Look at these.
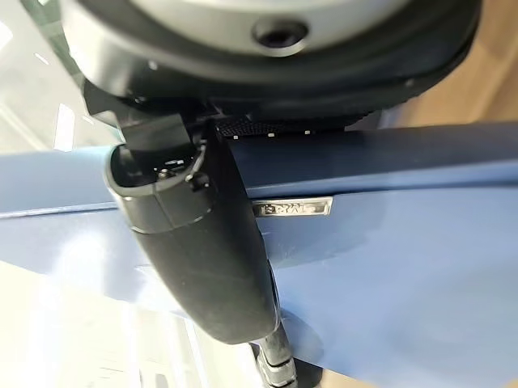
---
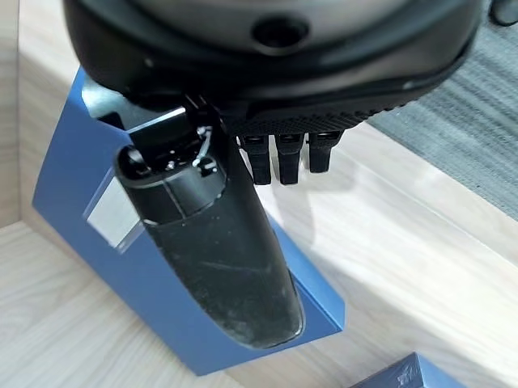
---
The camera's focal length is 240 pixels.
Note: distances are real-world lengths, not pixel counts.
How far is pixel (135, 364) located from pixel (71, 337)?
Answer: around 91 millimetres
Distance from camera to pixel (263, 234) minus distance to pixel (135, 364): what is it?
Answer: around -262 millimetres
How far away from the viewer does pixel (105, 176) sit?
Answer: around 219 millimetres
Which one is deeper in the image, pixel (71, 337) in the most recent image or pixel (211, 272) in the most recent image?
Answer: pixel (71, 337) in the most recent image
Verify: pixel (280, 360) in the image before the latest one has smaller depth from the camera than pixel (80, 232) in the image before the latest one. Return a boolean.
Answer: false
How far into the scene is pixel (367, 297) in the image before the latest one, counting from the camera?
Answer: around 142 millimetres
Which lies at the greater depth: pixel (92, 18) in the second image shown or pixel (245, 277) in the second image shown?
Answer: pixel (245, 277) in the second image shown
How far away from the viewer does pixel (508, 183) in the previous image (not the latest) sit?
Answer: around 91 millimetres
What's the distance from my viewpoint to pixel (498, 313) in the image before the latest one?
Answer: around 141 millimetres
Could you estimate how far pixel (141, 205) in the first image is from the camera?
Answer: around 58 millimetres
